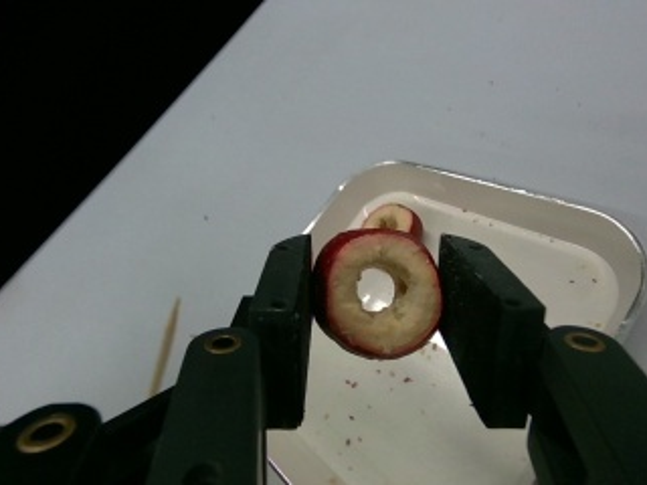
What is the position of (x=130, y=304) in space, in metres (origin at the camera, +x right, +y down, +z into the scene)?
(-0.140, 0.045, 0.323)

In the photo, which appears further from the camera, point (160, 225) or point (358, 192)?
point (160, 225)

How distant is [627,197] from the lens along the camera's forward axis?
17.6 cm

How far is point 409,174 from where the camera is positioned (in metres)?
0.23

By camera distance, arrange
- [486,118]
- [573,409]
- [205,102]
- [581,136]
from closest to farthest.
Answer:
[573,409] → [581,136] → [486,118] → [205,102]

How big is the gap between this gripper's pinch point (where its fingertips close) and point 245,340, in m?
0.05

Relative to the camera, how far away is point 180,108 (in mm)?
483

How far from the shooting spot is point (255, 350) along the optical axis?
69mm

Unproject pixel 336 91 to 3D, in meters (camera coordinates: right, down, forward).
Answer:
(0.010, -0.115, 0.336)

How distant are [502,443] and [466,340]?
91 millimetres

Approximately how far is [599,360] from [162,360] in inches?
10.05

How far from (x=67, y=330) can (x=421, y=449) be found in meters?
0.30

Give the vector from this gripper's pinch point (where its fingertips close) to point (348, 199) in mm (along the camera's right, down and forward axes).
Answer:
(2, -31, 132)

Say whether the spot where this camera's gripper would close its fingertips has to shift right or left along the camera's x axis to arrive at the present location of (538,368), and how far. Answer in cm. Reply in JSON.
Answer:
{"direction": "right", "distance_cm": 2.3}

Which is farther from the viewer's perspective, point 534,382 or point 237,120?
point 237,120

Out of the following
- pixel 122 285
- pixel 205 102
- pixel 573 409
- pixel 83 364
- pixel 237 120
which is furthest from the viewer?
pixel 205 102

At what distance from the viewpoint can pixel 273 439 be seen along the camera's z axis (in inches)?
7.52

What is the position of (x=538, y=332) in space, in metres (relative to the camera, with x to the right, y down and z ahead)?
(0.035, 0.014, 0.069)

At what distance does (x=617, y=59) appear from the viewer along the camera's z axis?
0.707 feet

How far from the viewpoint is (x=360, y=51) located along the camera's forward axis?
1.150 ft

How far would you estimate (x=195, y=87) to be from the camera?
0.49 metres

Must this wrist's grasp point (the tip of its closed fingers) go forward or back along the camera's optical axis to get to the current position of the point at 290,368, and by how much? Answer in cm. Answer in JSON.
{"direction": "back", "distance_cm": 3.9}

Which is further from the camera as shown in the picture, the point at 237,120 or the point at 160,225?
the point at 237,120

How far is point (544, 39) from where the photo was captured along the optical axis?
0.819 ft

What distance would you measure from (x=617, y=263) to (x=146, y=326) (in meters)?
0.27

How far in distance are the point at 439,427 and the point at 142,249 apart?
0.28m

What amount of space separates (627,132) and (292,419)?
19.9cm
